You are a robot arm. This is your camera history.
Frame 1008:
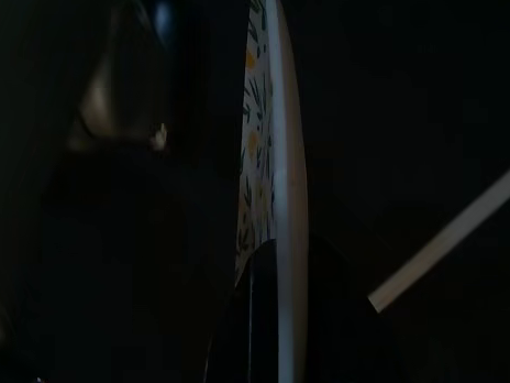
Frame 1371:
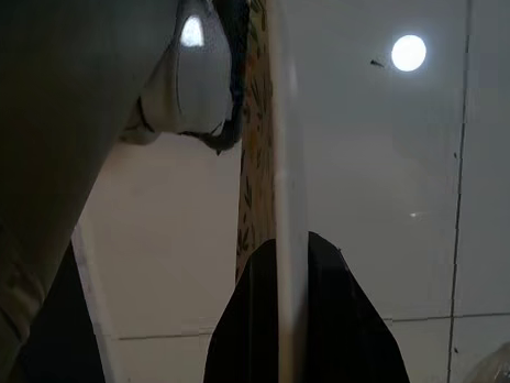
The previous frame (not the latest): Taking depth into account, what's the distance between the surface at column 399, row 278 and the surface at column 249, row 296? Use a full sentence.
The Euclidean distance from the surface at column 399, row 278 to the surface at column 249, row 296 measures 61.2cm.
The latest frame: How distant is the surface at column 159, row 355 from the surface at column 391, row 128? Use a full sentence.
The distance of the surface at column 391, row 128 from the surface at column 159, row 355 is about 50.4cm.
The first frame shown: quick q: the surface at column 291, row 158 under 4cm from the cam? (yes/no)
no
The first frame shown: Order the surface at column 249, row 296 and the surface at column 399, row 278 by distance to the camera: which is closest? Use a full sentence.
Depth-wise, of the surface at column 249, row 296 and the surface at column 399, row 278, the nearer is the surface at column 249, row 296.
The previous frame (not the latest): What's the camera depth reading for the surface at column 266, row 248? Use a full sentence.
The image puts the surface at column 266, row 248 at a depth of 7.9cm.
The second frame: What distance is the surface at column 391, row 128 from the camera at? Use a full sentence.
The image puts the surface at column 391, row 128 at a depth of 61.5cm.
